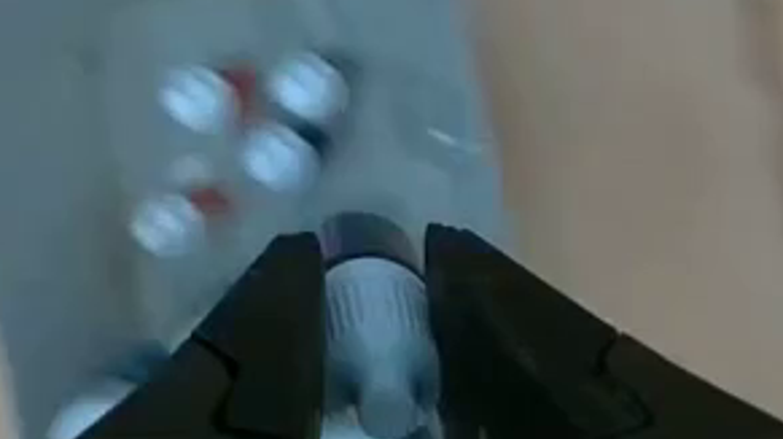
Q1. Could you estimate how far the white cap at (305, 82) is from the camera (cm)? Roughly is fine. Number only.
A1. 28

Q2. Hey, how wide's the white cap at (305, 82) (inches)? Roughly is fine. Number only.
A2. 1

